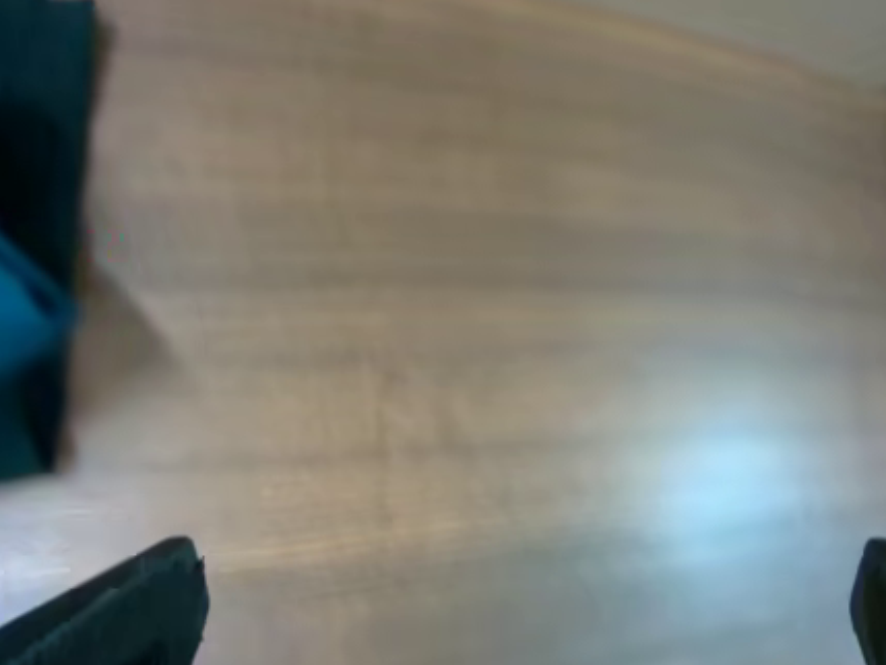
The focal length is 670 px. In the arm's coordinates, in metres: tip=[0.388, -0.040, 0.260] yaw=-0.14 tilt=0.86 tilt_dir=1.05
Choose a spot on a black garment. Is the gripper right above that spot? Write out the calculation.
Black garment: at (34, 32)
Spot straight below the gripper: (312, 561)
Offset right in the image ≈ -0.164 m
Offset up in the image ≈ 0.248 m
Image right, in the arm's axes = (cos(yaw), sin(yaw)) = (cos(-0.14), sin(-0.14)) = (0.990, -0.140)
Image up, in the arm's axes = (-sin(yaw), cos(yaw)) = (0.140, 0.990)
Move = offset right × image right + offset up × image up = -0.164 × (0.990, -0.140) + 0.248 × (0.140, 0.990) = (-0.128, 0.268) m
Target = tip + move = (0.388, -0.040) + (-0.128, 0.268) = (0.260, 0.228) m
Length of the move = √((-0.128)² + 0.268²) = 0.297 m
Lined up (within 0.02 m)? 0.297 ≥ 0.02, so no
